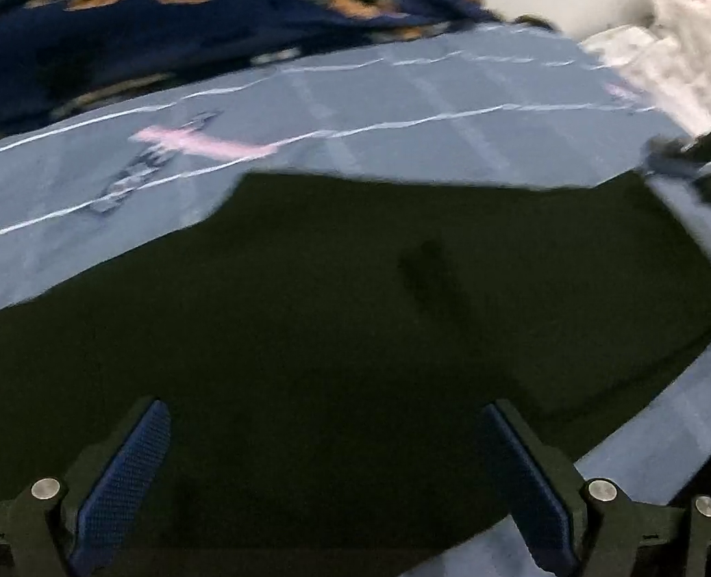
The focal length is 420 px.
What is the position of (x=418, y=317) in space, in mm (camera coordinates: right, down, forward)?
(34, 15, 222)

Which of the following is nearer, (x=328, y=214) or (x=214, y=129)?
(x=328, y=214)

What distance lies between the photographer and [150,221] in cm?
25.9

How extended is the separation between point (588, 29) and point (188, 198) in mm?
1080

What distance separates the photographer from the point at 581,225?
300mm

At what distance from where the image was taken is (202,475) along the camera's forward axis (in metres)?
0.158

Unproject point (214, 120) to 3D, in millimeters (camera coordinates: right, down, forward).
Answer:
(-122, -149, 333)

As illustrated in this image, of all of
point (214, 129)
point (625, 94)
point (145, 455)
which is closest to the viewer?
point (145, 455)

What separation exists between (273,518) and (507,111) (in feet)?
1.402

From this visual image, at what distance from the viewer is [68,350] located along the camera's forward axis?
167 millimetres

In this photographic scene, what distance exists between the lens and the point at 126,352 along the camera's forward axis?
0.175 m

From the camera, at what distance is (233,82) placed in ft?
1.237

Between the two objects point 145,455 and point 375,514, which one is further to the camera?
point 375,514

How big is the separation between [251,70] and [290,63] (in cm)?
4.5

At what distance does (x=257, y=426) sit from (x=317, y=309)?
6.7 centimetres

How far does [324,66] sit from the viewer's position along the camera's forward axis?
1.354 feet

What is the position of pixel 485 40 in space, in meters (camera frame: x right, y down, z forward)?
(0.207, -0.379, 0.544)

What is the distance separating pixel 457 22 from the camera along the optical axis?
1.707 feet

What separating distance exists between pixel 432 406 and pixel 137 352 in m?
0.142

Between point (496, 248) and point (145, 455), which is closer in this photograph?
point (145, 455)

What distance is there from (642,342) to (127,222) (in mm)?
364

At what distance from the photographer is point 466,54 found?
1.612 ft

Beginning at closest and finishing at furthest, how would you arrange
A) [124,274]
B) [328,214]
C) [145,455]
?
[145,455], [124,274], [328,214]
